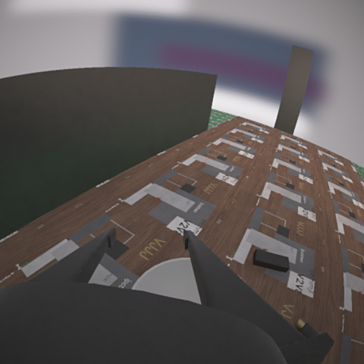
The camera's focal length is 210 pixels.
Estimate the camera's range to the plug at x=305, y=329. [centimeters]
Looks like 20.8 cm.
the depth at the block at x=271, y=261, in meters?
It's roughly 0.315 m from the lens.
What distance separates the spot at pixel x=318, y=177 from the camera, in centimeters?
Maybe 69.9 cm.
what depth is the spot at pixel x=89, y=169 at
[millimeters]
663 mm or so.
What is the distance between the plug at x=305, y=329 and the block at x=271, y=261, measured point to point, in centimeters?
That's roughly 13.0 cm.
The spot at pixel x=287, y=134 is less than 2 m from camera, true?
Yes
